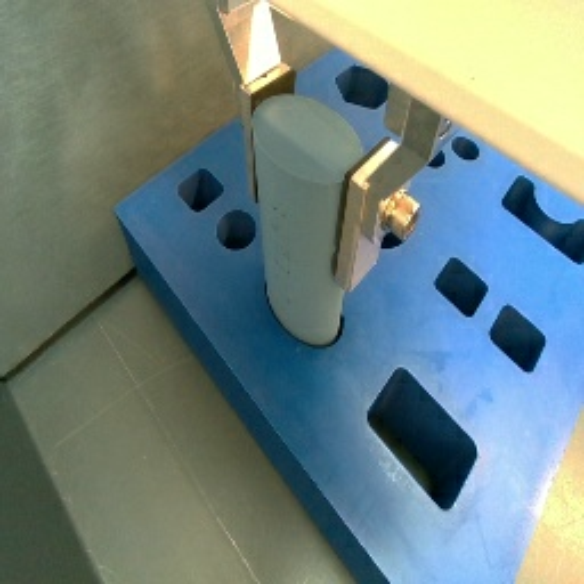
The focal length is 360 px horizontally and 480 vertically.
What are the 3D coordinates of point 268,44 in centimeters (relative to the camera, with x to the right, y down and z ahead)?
(-0.6, -6.7, 12.7)

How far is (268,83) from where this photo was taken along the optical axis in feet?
0.419

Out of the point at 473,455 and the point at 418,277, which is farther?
the point at 418,277

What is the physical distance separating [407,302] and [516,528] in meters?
0.084

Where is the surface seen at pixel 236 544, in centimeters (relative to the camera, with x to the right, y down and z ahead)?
(-2.4, 9.2, 17.5)

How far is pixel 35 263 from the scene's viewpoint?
0.209 metres

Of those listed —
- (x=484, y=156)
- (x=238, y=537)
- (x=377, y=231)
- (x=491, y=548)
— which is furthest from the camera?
(x=484, y=156)

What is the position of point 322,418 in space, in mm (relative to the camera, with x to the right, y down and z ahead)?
(16, 40, 155)

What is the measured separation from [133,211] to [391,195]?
0.154m

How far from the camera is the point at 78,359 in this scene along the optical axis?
0.216 meters

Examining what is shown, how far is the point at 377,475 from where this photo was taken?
0.145 m

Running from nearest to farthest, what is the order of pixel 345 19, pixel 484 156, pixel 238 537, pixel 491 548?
pixel 345 19, pixel 491 548, pixel 238 537, pixel 484 156

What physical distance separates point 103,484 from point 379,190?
177 millimetres

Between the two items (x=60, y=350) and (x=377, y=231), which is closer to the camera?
(x=377, y=231)

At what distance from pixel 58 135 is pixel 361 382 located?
204mm

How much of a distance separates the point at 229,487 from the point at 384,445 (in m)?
0.084

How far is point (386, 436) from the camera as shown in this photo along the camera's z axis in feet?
0.648

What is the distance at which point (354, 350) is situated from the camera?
0.558 ft

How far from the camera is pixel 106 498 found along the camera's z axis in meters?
0.183

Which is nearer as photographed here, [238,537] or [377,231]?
[377,231]

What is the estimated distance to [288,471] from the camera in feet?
0.551

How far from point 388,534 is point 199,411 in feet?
0.370

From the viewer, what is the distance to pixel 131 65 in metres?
0.231
